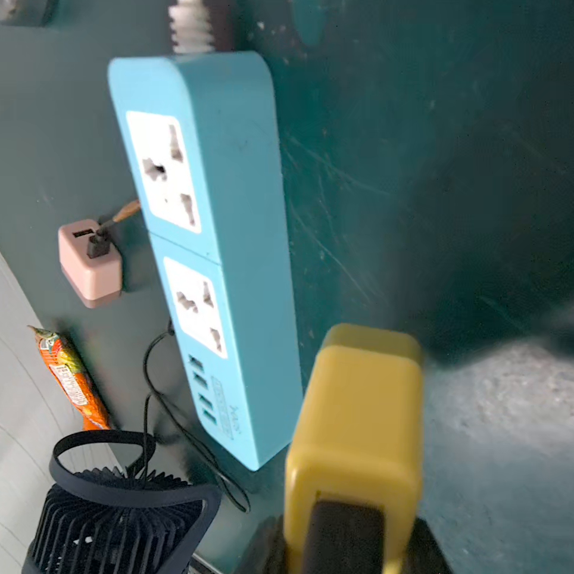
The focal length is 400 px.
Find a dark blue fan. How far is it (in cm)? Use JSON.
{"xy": [114, 536], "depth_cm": 32.8}
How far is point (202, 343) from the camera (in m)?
0.17
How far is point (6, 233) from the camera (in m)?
0.53
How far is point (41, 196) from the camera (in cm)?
36.2
